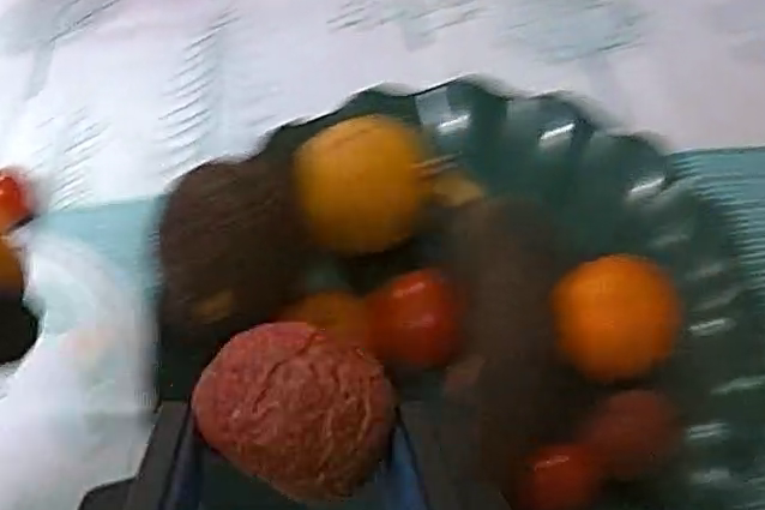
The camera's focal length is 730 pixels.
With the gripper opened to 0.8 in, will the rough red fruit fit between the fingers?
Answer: No.
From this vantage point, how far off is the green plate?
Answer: 10.6 in.
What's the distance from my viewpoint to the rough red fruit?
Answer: 4.4 in.
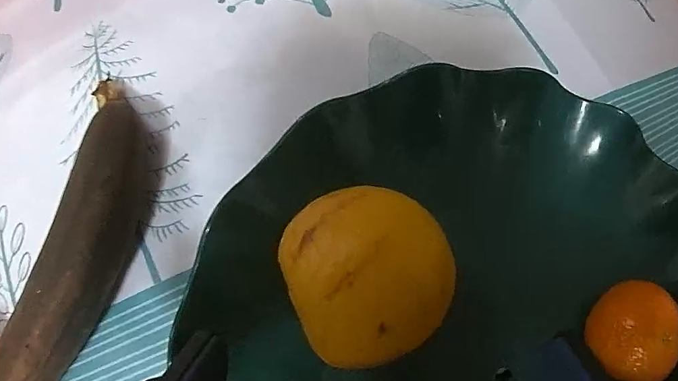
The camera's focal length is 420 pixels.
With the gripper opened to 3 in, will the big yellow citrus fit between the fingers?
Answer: Yes.
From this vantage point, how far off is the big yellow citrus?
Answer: 4.0 in.
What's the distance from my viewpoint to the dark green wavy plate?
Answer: 6.3 in.
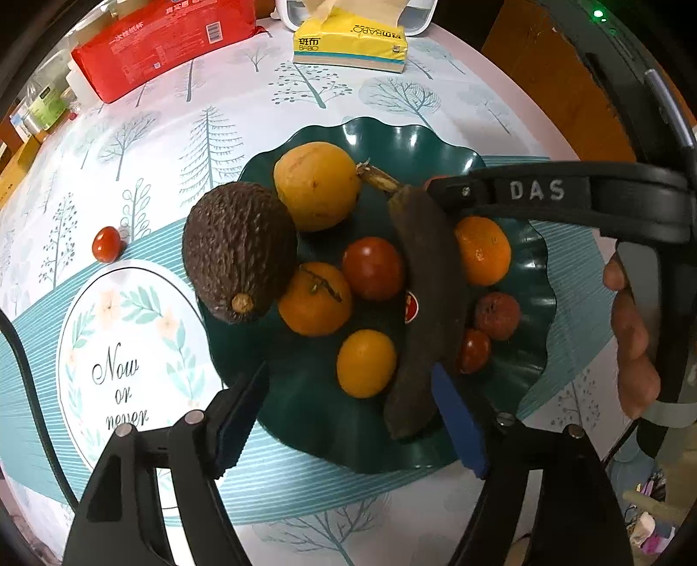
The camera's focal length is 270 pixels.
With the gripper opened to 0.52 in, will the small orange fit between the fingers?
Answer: No.
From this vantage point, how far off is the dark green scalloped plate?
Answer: 7.1 in.
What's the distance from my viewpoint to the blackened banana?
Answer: 5.3 in.
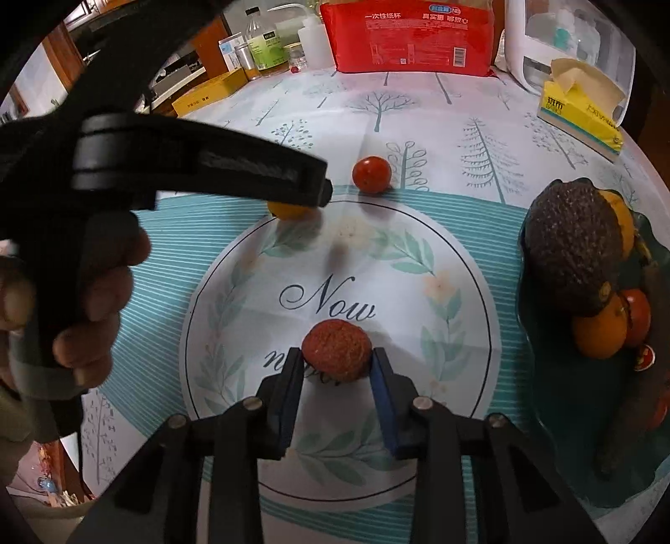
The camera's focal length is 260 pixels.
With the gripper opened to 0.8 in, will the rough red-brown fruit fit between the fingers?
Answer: No.
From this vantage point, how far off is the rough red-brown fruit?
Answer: 4.4 in.
